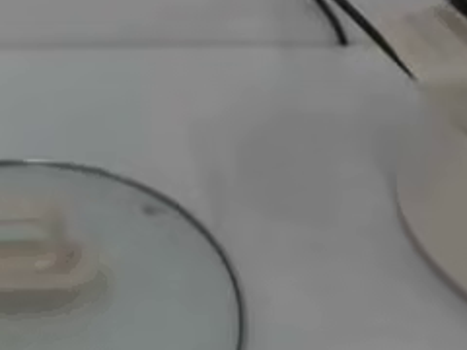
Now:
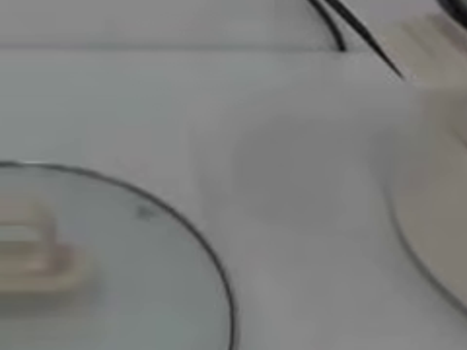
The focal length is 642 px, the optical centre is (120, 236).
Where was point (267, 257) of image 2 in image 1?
[274, 253]
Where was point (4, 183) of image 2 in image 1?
[10, 183]
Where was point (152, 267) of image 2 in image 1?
[159, 264]
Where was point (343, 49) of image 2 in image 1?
[345, 43]
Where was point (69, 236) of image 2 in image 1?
[75, 234]
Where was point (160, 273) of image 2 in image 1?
[167, 269]
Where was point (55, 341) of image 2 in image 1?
[64, 338]
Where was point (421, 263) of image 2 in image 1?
[428, 256]
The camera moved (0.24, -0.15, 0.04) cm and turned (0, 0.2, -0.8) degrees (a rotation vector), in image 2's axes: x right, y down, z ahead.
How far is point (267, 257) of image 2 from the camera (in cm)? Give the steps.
Same point in image 1: (274, 253)
Lens distortion: small
Corrected for the turn = (274, 253) rotated by (0, -0.2, 0.8) degrees = (271, 255)
Parallax in x = 271 - 267 = 4 px, too small to triangulate
Estimated depth: about 40.4 cm
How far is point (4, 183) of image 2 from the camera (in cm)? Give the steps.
Same point in image 1: (10, 183)
Lens distortion: small
Corrected for the turn = (10, 183) rotated by (0, -0.2, 0.8) degrees = (8, 181)
Parallax in x = 8 - 4 = 4 px, too small to triangulate
Estimated depth: about 44.9 cm
